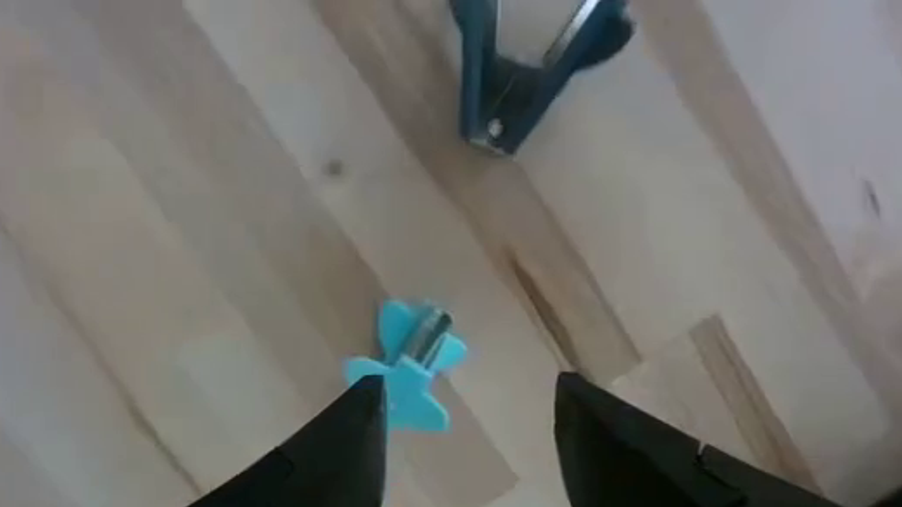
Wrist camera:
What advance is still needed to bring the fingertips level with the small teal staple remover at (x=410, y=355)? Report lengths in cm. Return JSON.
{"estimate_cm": 7.4}

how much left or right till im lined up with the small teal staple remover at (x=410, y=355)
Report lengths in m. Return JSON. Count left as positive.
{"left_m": 0.017}

